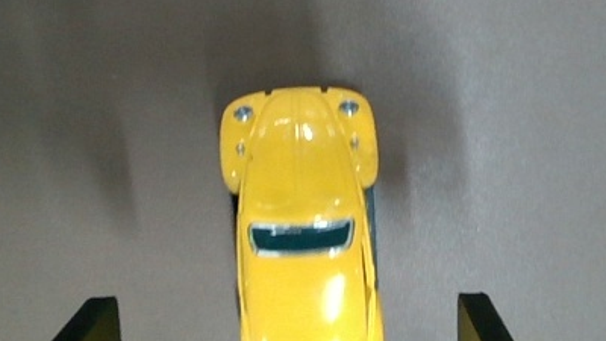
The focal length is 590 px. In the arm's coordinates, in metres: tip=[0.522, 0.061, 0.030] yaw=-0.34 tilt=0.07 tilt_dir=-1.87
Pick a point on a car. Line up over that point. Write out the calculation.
Car: pixel (300, 152)
Where the gripper would land: (290, 303)
Error right in the image ≈ 0.003 m
Error up in the image ≈ 0.045 m
Image right, in the arm's axes = (cos(yaw), sin(yaw)) = (cos(-0.34), sin(-0.34)) = (0.943, -0.333)
Image up, in the arm's axes = (-sin(yaw), cos(yaw)) = (0.333, 0.943)
Move = error right × image right + error up × image up = 0.003 × (0.943, -0.333) + 0.045 × (0.333, 0.943) = (0.018, 0.041) m
New position = tip + move = (0.522, 0.061) + (0.018, 0.041) = (0.540, 0.102) m
Distance to move = √(0.018² + 0.041²) = 0.045 m
Lined up before moving (within 0.02 m)? 0.045 ≥ 0.02, so no
